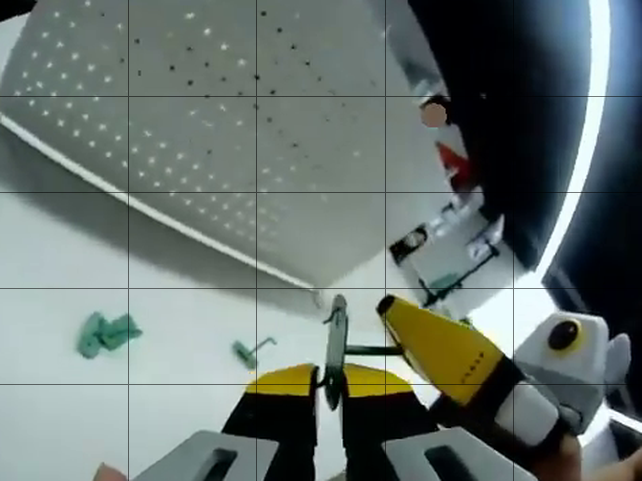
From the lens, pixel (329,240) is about 20.8 in away.
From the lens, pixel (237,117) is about 11.6 in away.
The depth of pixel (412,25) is 93.2 in.
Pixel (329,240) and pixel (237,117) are 11.5 in apart.
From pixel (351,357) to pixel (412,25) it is 128.6 in.
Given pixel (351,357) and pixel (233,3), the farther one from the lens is pixel (351,357).
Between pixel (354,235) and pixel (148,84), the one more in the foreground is pixel (148,84).
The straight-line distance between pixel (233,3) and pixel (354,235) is 17.0 in.
